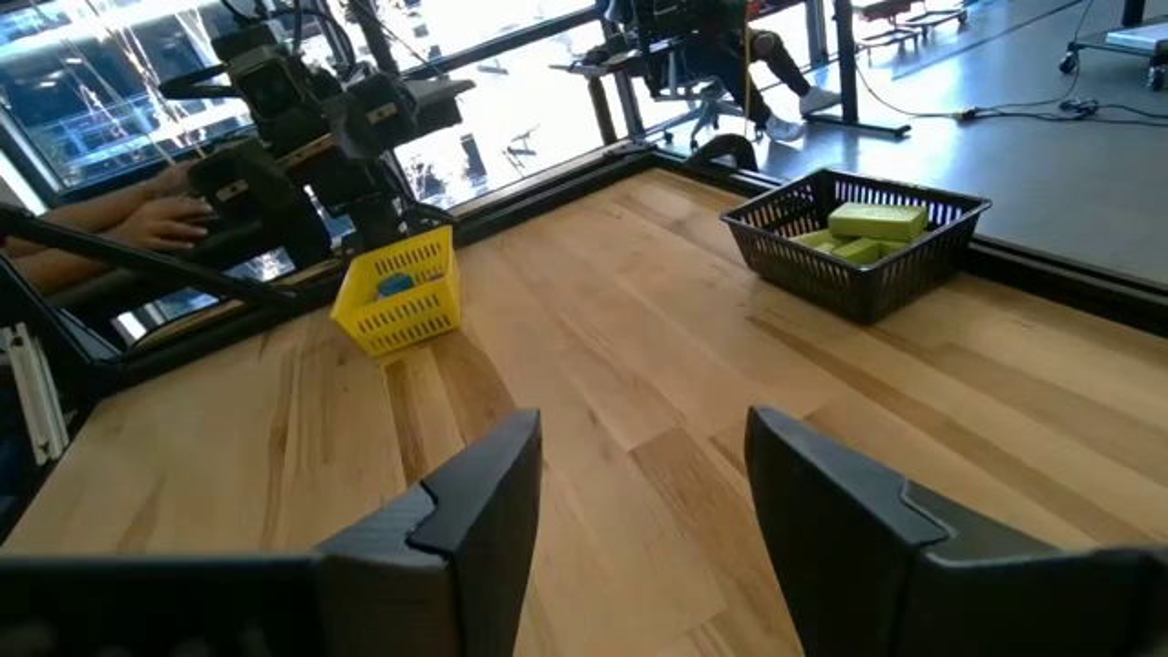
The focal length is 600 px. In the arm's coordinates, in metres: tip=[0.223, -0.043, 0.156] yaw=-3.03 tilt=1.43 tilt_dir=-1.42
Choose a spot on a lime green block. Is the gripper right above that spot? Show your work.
Lime green block: pixel (882, 221)
Where the gripper would land: below the image
Offset right in the image ~ 0.163 m
Offset up in the image ~ 0.316 m
Image right, in the arm's axes = (cos(yaw), sin(yaw)) = (cos(-3.03), sin(-3.03)) = (-0.994, -0.111)
Image up, in the arm's axes = (-sin(yaw), cos(yaw)) = (0.111, -0.994)
Move = offset right * image right + offset up * image up = 0.163 * (-0.994, -0.111) + 0.316 * (0.111, -0.994) = (-0.127, -0.332) m
Goal = tip + move = (0.223, -0.043) + (-0.127, -0.332) = (0.096, -0.375) m
Distance to move = sqrt((-0.127)**2 + (-0.332)**2) = 0.355 m
Lined up (within 0.02 m)? 0.355 >= 0.02, so no
